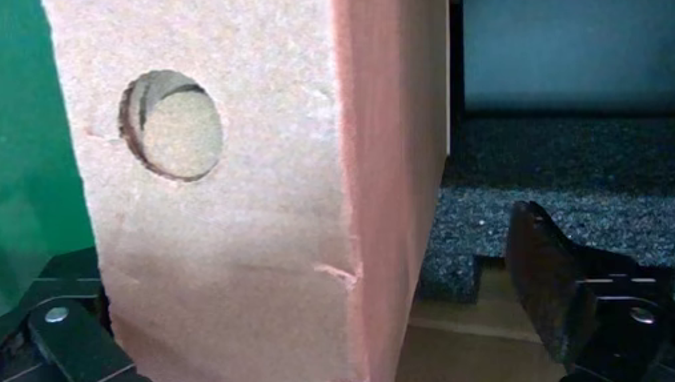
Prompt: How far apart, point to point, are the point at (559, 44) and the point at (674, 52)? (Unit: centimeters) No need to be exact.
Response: 6 centimetres

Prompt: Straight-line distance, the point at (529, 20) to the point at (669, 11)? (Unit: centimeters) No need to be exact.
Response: 7 centimetres

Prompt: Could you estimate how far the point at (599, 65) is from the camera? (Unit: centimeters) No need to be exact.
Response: 35 centimetres

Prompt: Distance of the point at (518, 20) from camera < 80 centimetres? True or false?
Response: true

